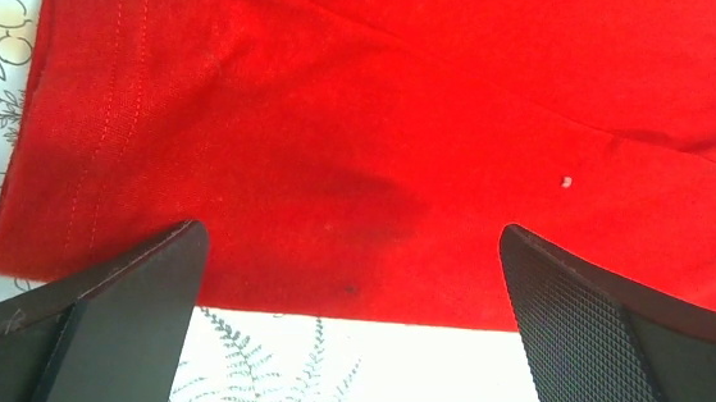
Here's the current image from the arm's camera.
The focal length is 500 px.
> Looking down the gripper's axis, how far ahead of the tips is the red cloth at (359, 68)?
5.2 cm
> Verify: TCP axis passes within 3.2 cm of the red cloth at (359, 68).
yes
